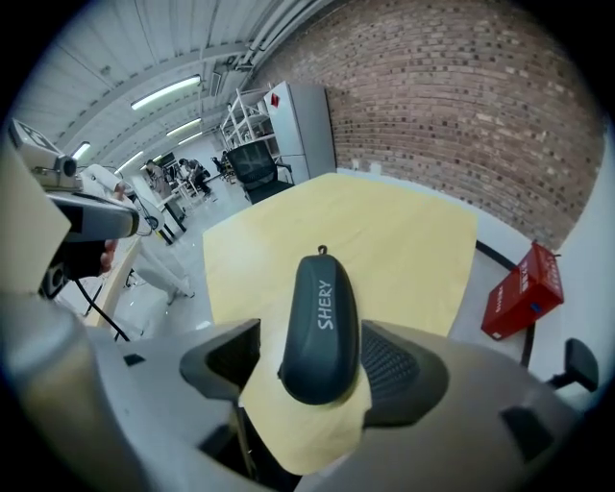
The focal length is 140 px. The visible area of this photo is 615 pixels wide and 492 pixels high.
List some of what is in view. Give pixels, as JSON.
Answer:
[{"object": "case", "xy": [321, 323]}]

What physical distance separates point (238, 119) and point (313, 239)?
4.07 meters

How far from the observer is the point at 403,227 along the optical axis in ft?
0.85

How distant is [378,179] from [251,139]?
2385 millimetres

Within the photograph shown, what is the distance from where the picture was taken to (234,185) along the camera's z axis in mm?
3784

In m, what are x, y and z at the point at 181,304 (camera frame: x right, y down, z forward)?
(-1.207, 0.537, 1.056)

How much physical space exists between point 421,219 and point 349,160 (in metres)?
1.78

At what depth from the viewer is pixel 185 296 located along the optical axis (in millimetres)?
1115

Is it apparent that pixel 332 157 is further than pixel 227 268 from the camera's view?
Yes

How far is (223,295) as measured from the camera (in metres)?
0.22

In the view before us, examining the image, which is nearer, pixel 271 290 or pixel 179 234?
pixel 271 290

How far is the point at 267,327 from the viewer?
172 mm

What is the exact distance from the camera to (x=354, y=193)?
0.40 meters

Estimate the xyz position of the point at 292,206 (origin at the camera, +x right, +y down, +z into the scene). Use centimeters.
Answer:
(-4.8, -12.2, 41.7)

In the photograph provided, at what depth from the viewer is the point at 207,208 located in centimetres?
290.9

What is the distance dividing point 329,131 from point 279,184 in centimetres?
94.2

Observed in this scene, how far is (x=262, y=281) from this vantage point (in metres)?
0.23
